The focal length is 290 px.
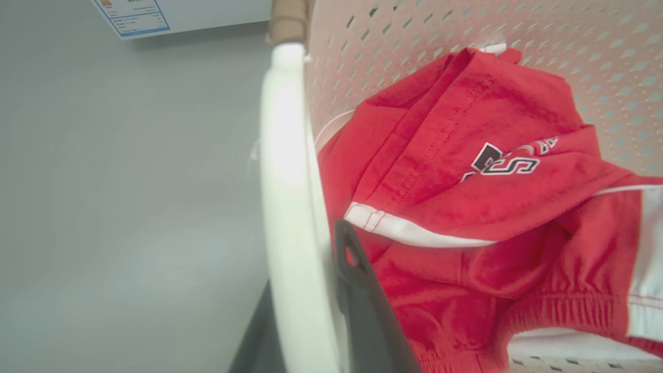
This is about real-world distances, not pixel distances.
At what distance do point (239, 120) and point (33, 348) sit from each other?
1.322ft

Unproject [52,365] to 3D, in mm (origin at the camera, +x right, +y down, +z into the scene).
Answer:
(-353, 225, 328)

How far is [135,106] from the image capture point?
1.375ft

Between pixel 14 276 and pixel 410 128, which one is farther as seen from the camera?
pixel 14 276

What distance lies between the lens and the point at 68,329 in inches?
13.47

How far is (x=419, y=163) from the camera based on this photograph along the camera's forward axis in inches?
7.07

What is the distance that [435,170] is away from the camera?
18.2 cm

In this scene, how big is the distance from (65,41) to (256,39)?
27.9cm

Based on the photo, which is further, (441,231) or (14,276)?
(14,276)

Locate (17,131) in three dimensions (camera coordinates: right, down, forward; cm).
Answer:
(-43.7, -7.8, 38.3)

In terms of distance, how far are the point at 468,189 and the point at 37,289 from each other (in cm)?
51.1

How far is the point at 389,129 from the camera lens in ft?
0.651

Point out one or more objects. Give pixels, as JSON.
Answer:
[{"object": "white side handle", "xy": [281, 159]}]

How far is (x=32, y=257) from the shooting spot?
354mm

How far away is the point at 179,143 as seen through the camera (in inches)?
16.20

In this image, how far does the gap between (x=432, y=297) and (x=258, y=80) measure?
0.405 meters

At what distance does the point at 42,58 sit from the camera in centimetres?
40.8
